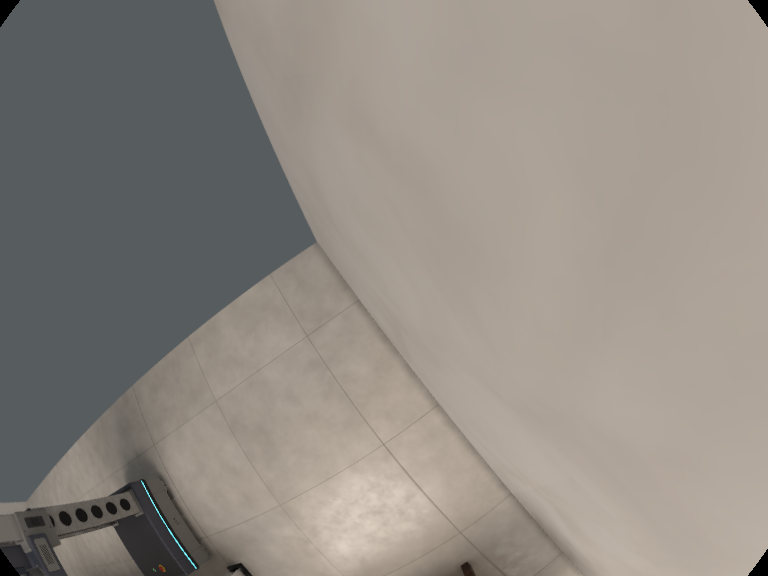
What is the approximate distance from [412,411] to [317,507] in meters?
0.647

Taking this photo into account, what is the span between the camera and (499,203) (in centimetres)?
15.4

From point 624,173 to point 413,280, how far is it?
13.13 inches

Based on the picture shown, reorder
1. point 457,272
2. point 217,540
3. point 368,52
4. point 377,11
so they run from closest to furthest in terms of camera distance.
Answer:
point 377,11 < point 368,52 < point 457,272 < point 217,540

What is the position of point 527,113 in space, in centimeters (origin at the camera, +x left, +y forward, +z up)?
(-6.4, 9.7, 7.8)

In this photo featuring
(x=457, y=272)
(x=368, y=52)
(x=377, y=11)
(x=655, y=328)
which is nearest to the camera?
(x=655, y=328)

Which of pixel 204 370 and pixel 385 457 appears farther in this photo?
pixel 204 370

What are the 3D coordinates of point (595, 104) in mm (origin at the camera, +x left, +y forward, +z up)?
(-78, 66, 68)

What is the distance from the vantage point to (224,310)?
1.313 metres

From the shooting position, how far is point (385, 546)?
0.893 m

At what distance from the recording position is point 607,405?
0.151 metres

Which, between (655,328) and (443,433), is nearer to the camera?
(655,328)

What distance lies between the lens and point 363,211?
1.327ft

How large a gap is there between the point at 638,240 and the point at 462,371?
1.381 feet

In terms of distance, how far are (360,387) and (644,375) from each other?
1.160m

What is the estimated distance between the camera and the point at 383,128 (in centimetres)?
20.9

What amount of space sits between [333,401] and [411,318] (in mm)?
781

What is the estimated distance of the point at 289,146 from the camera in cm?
57.3

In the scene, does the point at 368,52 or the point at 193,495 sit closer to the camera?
the point at 368,52

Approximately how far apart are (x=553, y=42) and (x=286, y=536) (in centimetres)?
162.4

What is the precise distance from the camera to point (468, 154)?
15.0 cm

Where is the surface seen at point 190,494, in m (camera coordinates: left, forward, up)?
(1.042, 0.954, -1.112)

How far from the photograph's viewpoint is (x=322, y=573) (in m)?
0.827
